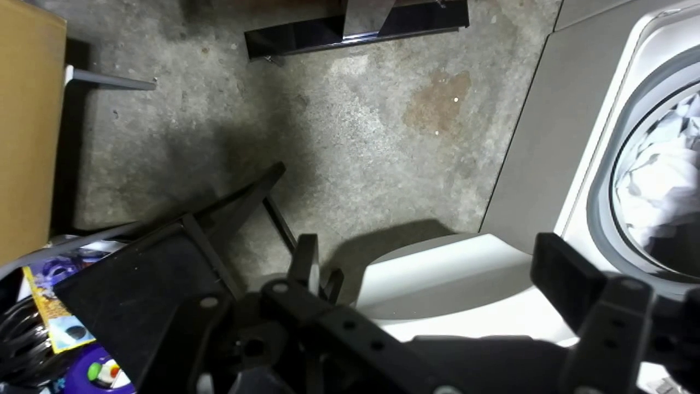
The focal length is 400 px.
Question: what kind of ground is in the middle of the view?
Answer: it's a stained grey floor that looks like bare concrete.

Question: how far away is the door @ (x=448, y=279) from the camera in this shot
Use m. Just the number.
Answer: 0.72

Question: From this vantage point, how far off is the spot at pixel (x=465, y=373) (m)? Just the number.
Answer: 0.08

Question: Would you say the spot at pixel (x=455, y=85) sits under 2 m away from the camera?
Answer: yes

Question: Where along the depth axis is the spot at pixel (x=325, y=260), counting from the camera (m)? Just the number.
Answer: 1.37

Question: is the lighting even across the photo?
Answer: no, there are dark shadows and bright patches

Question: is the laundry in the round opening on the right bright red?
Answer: no, it looks mostly white

